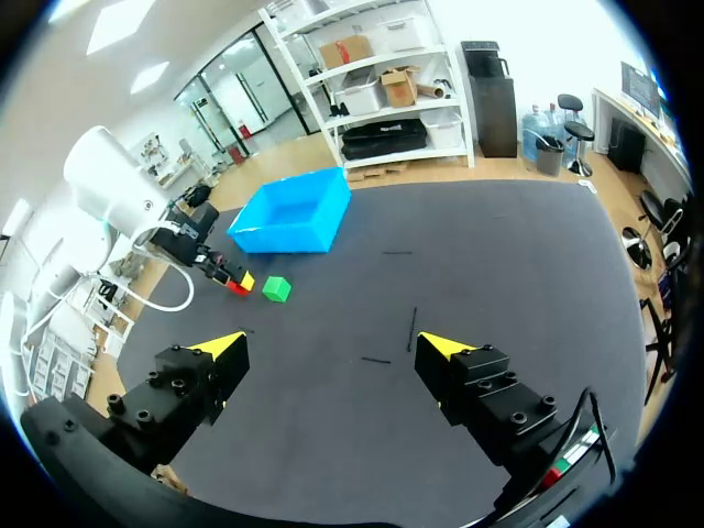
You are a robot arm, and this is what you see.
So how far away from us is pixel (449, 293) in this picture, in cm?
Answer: 27
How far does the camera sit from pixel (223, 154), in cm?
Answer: 401
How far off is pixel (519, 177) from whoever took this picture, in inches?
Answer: 49
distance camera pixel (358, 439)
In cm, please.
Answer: 19
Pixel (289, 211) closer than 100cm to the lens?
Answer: yes
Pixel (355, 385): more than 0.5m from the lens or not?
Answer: no
